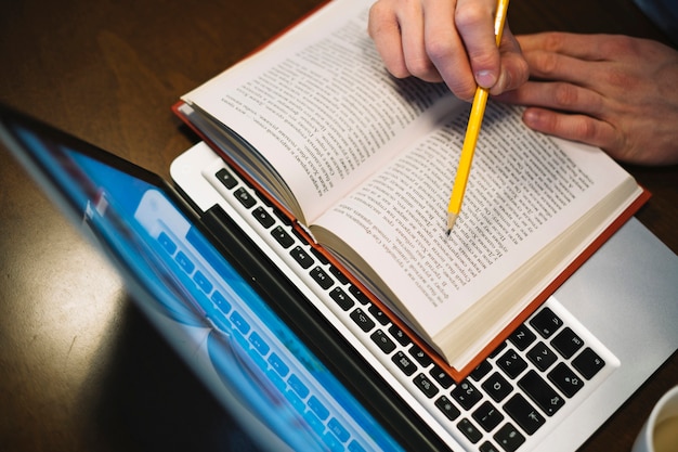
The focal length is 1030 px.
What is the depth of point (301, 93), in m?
0.628
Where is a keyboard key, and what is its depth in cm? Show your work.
Pixel: (540, 392)
Edge pixels: (524, 376), (559, 409)
Size in pixels = √((559 − 524)² + (409 − 376)²) = 48 px
Physical size ≈ 2.7 cm
Distance from the camera = focal length × physical size / size in pixels = 1030 × 2.7 / 48 = 57.9 cm
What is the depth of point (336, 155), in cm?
60.9
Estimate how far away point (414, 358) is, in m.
0.586
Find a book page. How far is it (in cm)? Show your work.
Pixel: (487, 219)
Edge pixels: (353, 258), (604, 154)
Size in pixels = √((604 − 353)² + (258 − 154)²) = 272 px
Physical size ≈ 15.9 cm
Distance from the camera = focal length × physical size / size in pixels = 1030 × 15.9 / 272 = 60.2 cm
